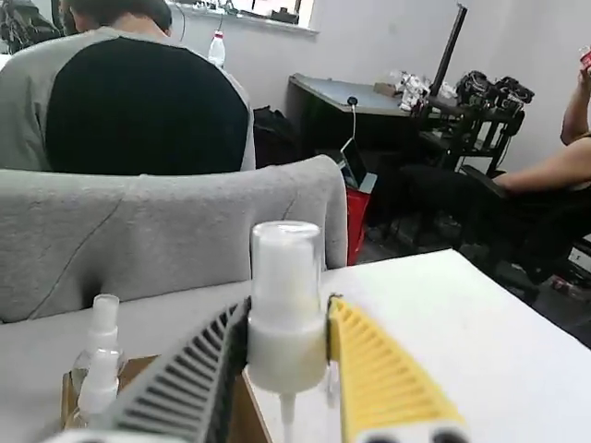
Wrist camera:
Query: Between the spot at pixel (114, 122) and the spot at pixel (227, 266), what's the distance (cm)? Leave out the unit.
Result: 27.0
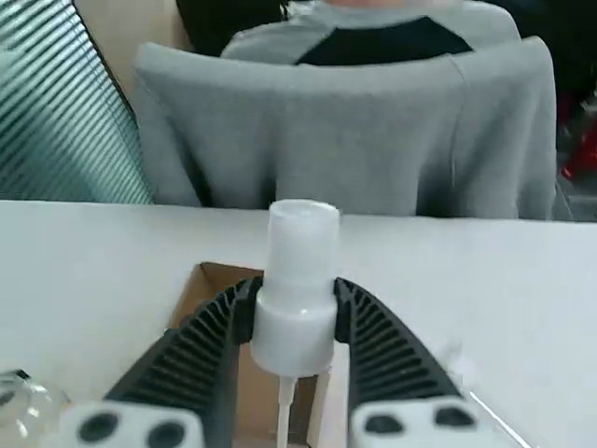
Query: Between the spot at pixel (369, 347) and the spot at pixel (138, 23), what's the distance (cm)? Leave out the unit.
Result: 113.3
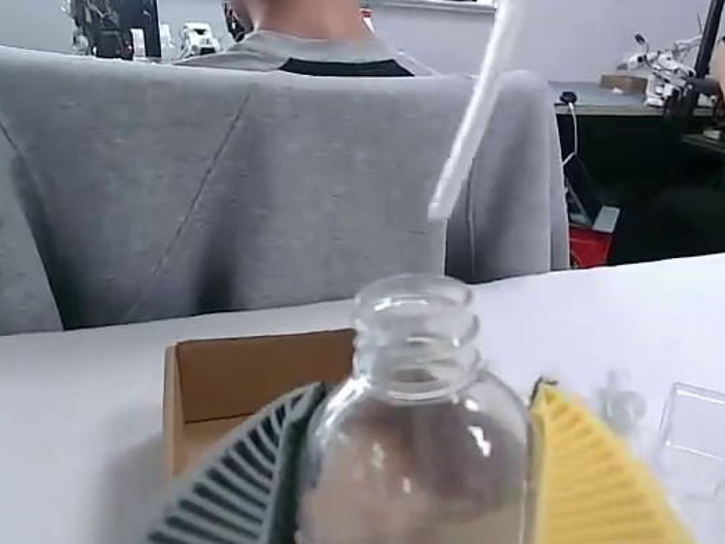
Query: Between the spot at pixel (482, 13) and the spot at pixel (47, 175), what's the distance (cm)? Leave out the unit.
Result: 275.7
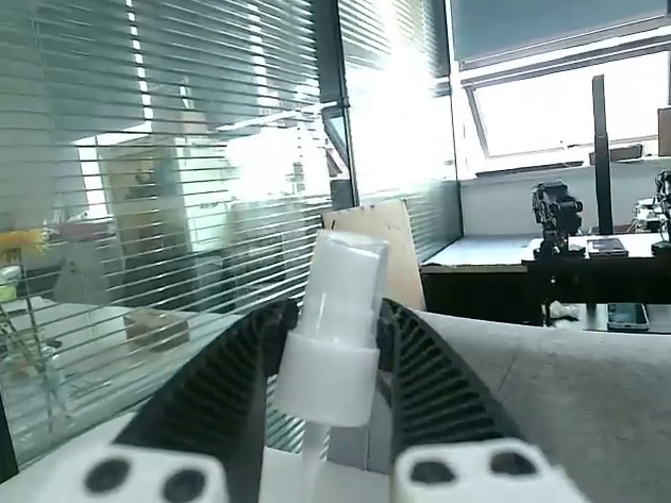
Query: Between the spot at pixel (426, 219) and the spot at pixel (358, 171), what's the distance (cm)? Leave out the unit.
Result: 57.4
